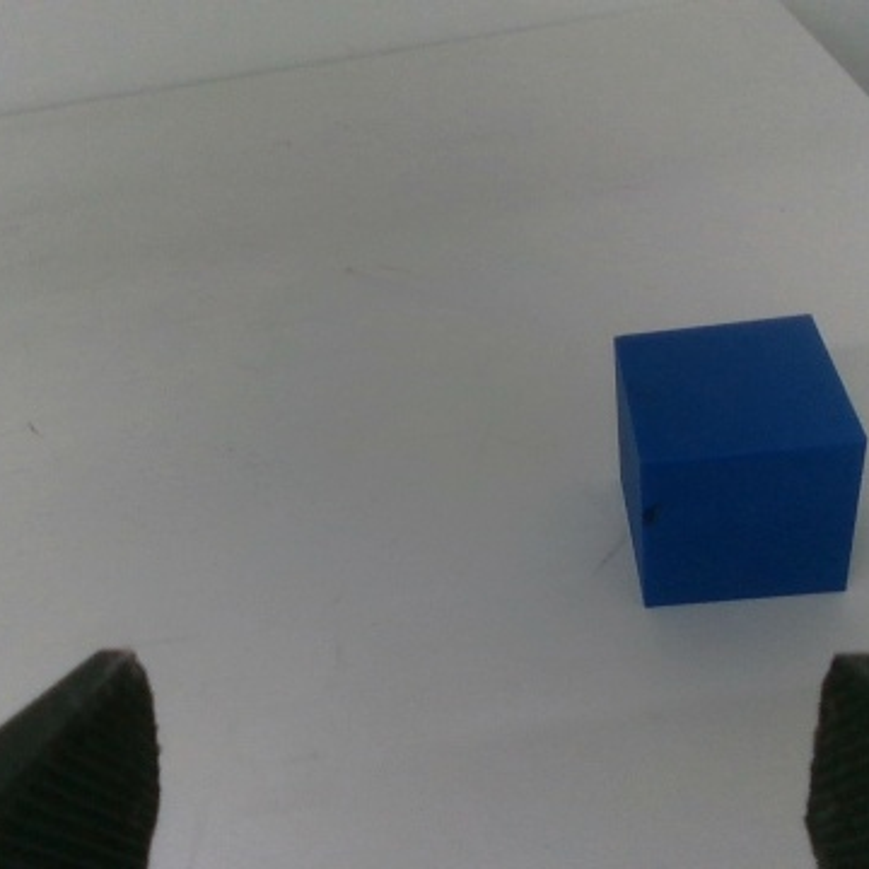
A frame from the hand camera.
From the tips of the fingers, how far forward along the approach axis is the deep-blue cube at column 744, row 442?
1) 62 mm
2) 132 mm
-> 2)
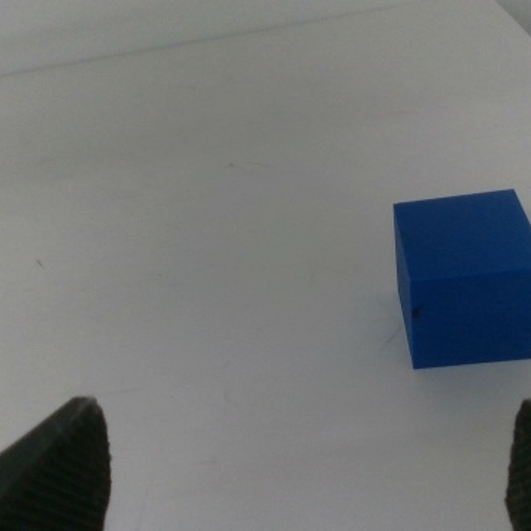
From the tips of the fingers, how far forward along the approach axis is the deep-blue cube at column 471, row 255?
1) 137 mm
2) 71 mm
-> 1)
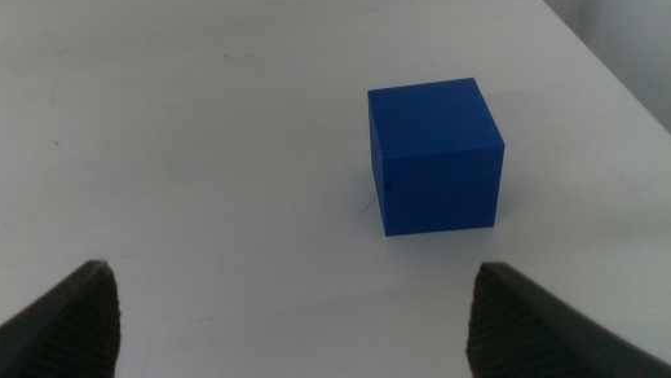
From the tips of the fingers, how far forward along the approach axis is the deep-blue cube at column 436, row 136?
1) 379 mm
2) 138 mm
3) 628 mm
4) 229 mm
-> 2)
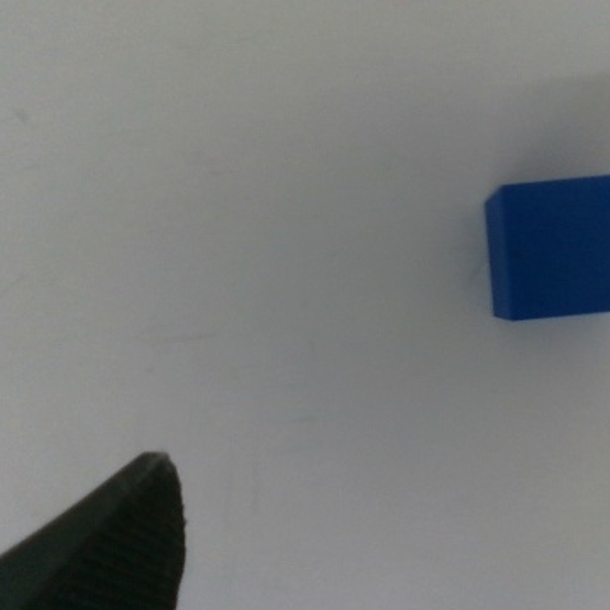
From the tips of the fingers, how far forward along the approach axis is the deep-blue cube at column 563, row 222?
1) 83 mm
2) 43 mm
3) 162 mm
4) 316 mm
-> 3)
